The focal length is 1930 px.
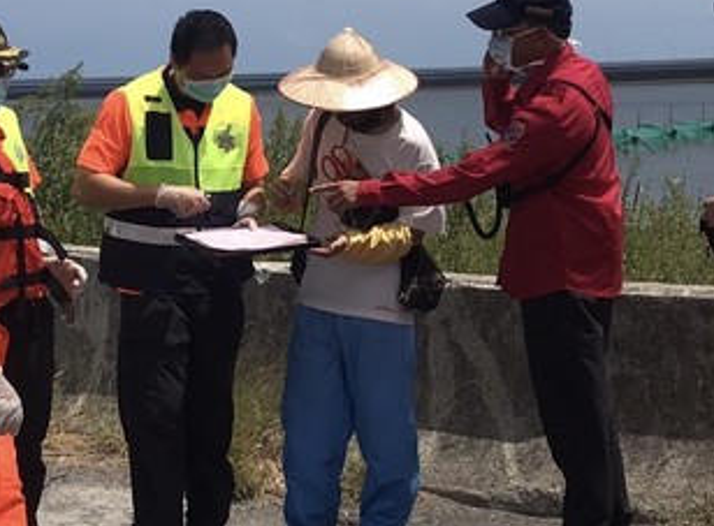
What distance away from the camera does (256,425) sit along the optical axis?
7.85 m

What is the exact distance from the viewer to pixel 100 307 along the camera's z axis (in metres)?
8.69

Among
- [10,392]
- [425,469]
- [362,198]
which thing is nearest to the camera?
[10,392]

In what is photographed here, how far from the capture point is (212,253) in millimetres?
6390

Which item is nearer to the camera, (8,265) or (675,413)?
(8,265)

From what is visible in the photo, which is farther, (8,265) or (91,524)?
(91,524)

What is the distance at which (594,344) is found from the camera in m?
6.56

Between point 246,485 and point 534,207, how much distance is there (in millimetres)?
1889

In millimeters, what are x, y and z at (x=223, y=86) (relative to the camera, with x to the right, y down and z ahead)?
(-459, -607, 6681)

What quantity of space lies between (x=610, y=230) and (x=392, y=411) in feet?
3.30

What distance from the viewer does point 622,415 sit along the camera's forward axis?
288 inches

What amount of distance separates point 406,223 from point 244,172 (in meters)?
0.61

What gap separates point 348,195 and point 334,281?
1.56ft

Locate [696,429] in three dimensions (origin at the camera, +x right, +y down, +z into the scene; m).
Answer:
(1.27, 0.62, 7.17)

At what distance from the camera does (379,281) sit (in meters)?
6.79

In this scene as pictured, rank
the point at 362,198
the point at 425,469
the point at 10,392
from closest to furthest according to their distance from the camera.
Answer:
1. the point at 10,392
2. the point at 362,198
3. the point at 425,469

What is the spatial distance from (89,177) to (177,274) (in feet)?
1.46

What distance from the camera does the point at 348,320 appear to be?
22.4ft

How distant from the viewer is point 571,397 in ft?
21.5

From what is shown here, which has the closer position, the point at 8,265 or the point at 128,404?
the point at 8,265

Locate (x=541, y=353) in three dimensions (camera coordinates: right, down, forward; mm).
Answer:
(633, 311, 6604)

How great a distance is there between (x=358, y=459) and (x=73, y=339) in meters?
1.73

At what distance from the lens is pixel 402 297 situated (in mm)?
6764
